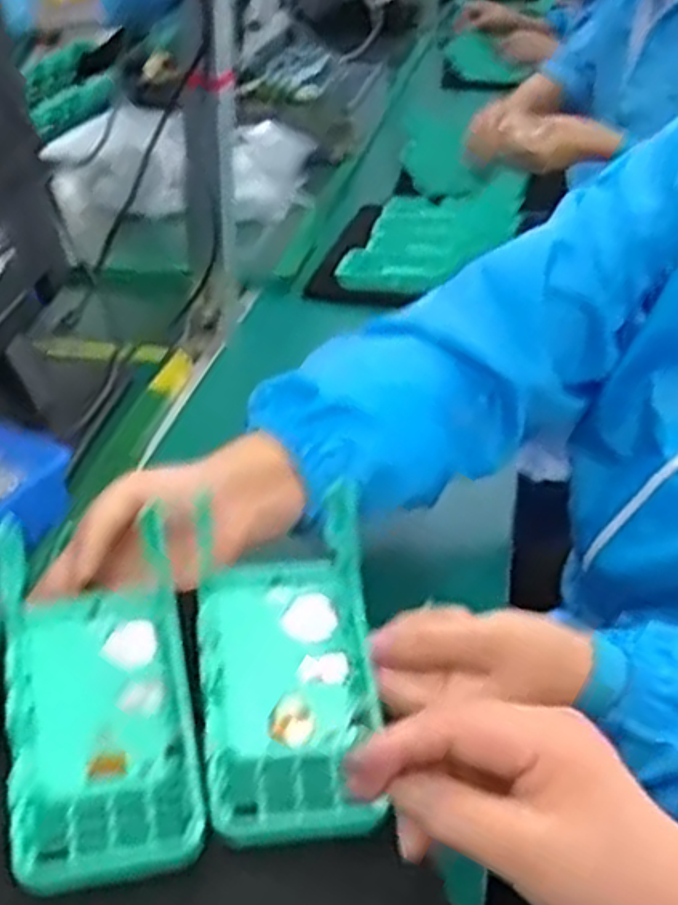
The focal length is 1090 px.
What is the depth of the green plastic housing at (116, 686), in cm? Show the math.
Edges: (146, 522), (168, 873)
True span ~ 15.5 cm
Apparent span = sqrt((168 - 146)**2 + (873 - 522)**2) = 352 px
Depth = focal length * true span / apparent span = 1090 * 15.5 / 352 = 48.0 cm
